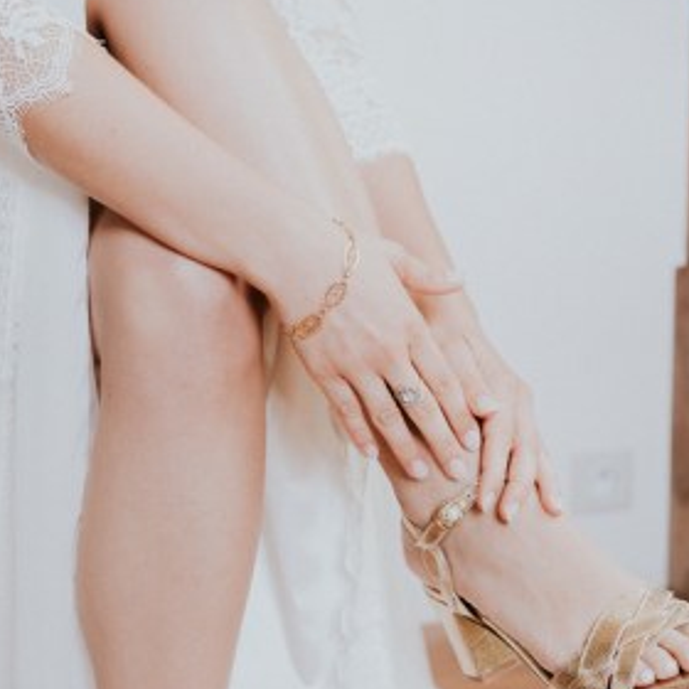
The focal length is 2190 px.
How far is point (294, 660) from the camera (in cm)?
163.7
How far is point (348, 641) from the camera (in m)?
1.614
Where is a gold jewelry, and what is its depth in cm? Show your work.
Pixel: (330, 291)
Endpoints: (301, 340), (355, 237)
Apparent size = sqrt((355 - 301)^2 + (340 - 237)^2) = 116 px
Physical size: about 7.7 cm
Distance = focal length * physical size / apparent size = 2190 * 7.7 / 116 = 145.4 cm
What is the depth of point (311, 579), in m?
1.610
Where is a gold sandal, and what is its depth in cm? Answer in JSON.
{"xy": [599, 645], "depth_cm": 144.5}
